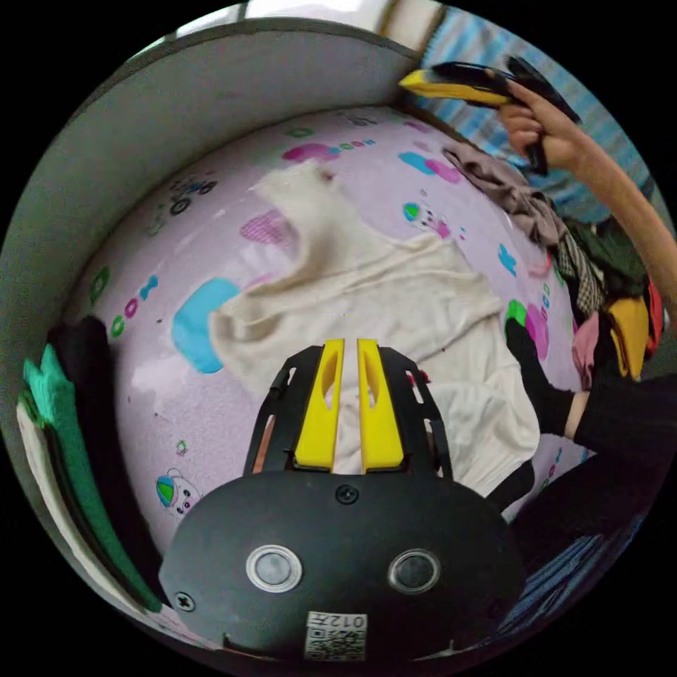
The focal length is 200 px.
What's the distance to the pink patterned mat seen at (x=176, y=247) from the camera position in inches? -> 9.3 inches
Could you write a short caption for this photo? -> A yellow-tipped gripper hovers over a cream garment spread on a cartoon-patterned surface.
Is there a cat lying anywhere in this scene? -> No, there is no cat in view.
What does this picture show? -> A fisheye view shows a black gripper with yellow jaws above a cream-colored garment on a pale, cartoon-printed surface, with folded clothes on the left, a pile of clothes on the right, and a hand holding another black and yellow tool.
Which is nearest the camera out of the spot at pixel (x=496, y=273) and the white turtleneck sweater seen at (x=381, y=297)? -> The white turtleneck sweater seen at (x=381, y=297)
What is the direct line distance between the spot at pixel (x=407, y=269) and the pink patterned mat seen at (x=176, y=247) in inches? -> 14.7 inches
